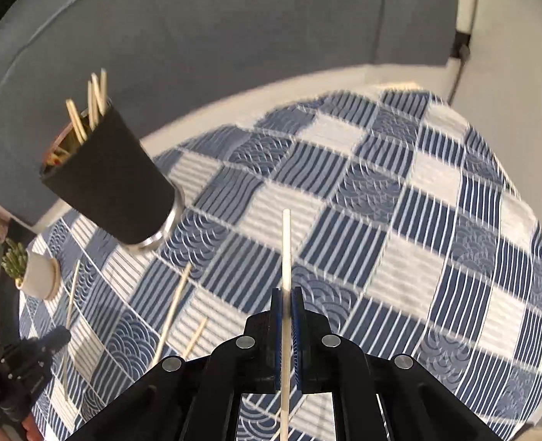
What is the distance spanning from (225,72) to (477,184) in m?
0.421

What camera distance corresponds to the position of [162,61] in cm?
27.8

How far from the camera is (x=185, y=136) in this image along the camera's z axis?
366 mm

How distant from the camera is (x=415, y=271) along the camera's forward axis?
0.668 feet

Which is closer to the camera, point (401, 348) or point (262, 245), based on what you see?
point (401, 348)

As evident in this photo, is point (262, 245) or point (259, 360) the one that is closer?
point (259, 360)

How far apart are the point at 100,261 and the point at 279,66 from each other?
1.395ft

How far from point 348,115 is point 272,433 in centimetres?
40.8

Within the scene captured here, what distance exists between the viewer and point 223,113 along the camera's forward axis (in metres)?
0.377

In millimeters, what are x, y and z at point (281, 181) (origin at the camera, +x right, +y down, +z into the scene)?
(12, -47, 282)

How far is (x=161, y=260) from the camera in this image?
262 millimetres

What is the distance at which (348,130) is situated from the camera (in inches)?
11.95

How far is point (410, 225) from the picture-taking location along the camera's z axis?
0.747 feet

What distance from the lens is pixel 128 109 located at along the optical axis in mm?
321

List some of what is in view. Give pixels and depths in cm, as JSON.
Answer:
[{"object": "black cup", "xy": [117, 181], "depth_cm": 19.1}, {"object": "round table", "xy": [397, 219], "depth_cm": 23.4}]

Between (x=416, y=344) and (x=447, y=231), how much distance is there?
0.131 meters

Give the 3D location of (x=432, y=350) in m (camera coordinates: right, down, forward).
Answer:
(0.155, 0.122, 0.163)

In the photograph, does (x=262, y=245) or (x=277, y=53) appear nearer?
(x=262, y=245)
